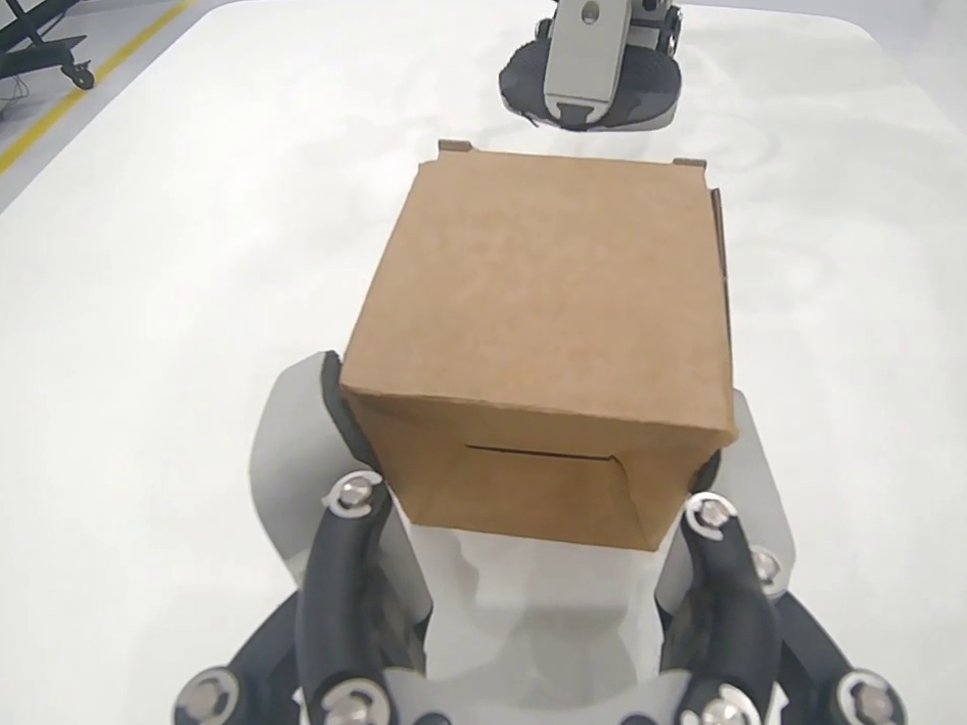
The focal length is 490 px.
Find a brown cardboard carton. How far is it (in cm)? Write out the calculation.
Location: (536, 368)
Endpoints: (354, 330), (730, 360)
Apparent span = √((730 − 354)² + (360 − 330)²) = 377 px
Real span ≈ 7.9 cm
Distance = focal length × real span ÷ apparent span = 490 × 7.9 ÷ 377 = 10.3 cm
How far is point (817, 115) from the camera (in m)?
0.322
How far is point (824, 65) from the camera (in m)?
0.367
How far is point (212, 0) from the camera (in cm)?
217.2
